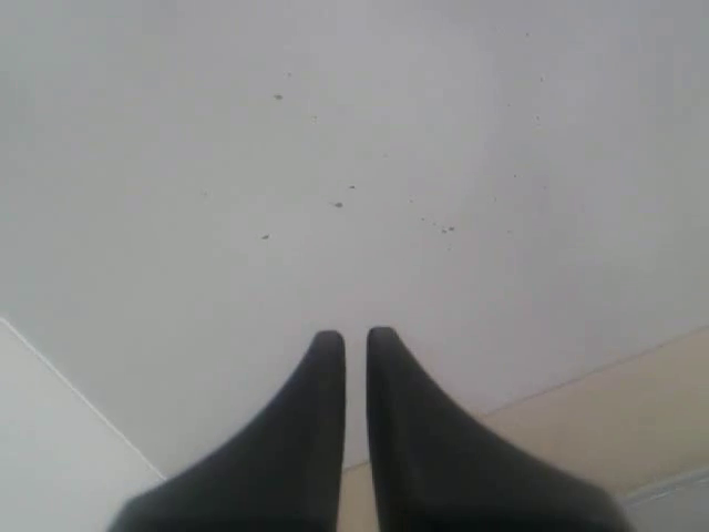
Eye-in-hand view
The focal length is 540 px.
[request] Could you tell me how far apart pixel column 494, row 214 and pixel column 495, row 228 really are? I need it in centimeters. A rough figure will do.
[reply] 2
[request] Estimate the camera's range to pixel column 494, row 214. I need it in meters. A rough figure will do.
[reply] 0.65
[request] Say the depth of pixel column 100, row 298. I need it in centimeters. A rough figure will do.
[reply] 66
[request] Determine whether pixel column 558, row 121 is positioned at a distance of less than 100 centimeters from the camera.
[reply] Yes
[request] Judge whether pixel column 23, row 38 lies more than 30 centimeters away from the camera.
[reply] Yes
